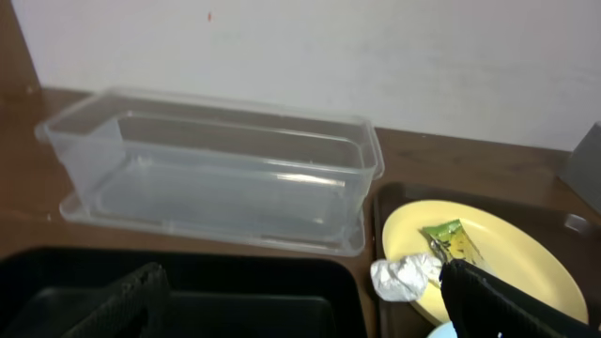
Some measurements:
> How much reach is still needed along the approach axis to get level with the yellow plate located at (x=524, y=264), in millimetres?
Approx. 174 mm.
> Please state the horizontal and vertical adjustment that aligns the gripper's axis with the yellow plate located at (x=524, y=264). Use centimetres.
23.7 cm right, 16.0 cm down.
